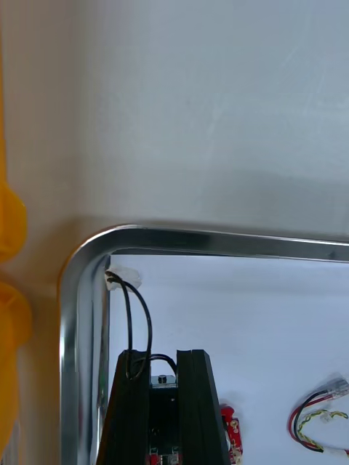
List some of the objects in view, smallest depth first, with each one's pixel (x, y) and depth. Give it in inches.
- silver metal tray: [83, 294]; 5.9 in
- white paper sheet: [273, 331]; 7.8 in
- wire connector cable: [331, 391]; 8.7 in

